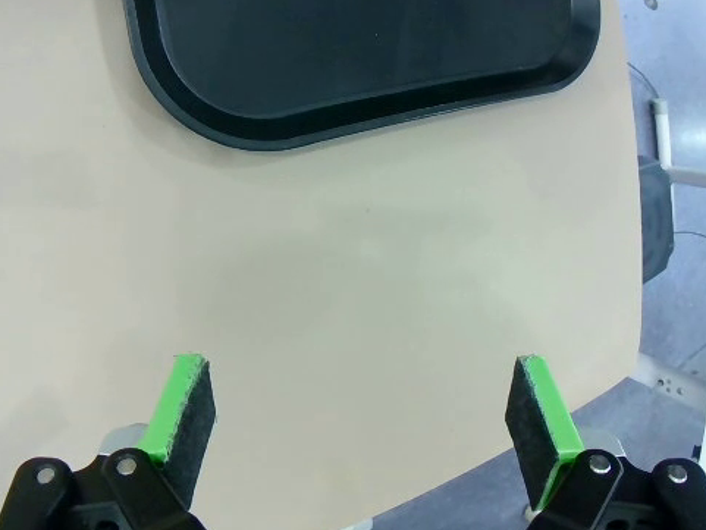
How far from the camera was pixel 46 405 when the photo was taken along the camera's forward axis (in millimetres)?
221

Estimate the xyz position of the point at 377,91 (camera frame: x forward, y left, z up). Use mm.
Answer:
(247, -12, 84)

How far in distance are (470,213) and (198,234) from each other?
145 millimetres

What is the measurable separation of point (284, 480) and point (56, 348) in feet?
0.467

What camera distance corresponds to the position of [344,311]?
27.1 centimetres

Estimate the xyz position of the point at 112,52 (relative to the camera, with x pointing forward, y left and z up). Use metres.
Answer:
(0.201, 0.105, 0.091)

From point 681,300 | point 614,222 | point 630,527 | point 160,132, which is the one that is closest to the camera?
point 630,527

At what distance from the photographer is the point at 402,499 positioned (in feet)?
1.039

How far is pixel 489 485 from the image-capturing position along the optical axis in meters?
1.564

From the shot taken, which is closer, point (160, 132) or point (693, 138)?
point (160, 132)

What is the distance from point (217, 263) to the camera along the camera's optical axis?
241mm

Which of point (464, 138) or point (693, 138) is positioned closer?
point (464, 138)

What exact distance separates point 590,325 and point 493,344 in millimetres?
87

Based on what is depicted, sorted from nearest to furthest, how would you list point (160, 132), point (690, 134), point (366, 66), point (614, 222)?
1. point (160, 132)
2. point (366, 66)
3. point (614, 222)
4. point (690, 134)

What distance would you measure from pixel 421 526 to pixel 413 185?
150.8 centimetres

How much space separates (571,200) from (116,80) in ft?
0.879

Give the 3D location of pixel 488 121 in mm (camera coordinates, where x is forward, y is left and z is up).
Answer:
(278, -74, 79)

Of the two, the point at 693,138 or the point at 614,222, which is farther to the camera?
the point at 693,138

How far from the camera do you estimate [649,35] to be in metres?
1.378

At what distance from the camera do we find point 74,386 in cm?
22.5

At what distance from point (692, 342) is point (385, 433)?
199.0cm

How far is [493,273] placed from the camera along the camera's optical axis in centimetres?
30.2

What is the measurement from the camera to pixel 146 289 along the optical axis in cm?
23.0
